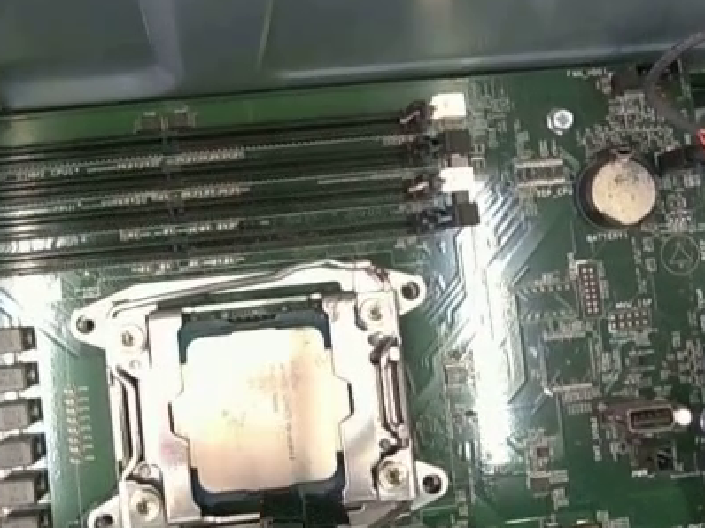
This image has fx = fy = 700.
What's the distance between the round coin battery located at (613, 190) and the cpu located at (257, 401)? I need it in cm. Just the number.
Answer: 12.3
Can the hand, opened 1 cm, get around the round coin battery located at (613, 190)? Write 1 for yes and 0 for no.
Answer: 0
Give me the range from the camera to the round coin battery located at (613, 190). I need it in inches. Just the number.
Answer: 8.2
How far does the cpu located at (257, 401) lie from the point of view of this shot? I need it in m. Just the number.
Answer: 0.196
